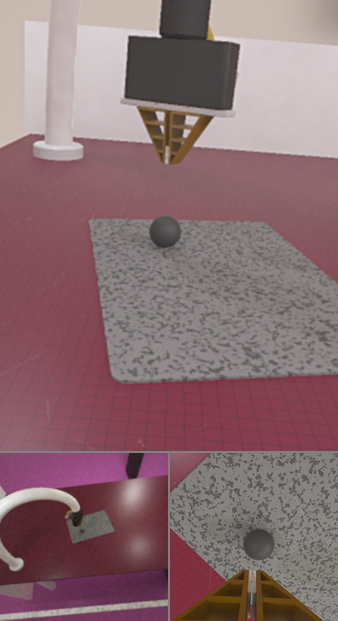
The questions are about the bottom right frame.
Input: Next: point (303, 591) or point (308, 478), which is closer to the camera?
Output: point (308, 478)
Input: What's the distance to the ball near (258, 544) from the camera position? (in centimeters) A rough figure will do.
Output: 14 cm
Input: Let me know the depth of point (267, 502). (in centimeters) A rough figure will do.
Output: 15 cm
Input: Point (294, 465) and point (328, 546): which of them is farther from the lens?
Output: point (328, 546)
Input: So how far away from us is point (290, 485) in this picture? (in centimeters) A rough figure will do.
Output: 15 cm
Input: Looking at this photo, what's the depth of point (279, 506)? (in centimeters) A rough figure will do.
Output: 16 cm
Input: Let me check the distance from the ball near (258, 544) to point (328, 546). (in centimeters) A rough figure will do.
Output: 9 cm
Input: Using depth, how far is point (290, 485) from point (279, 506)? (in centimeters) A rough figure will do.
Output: 2 cm
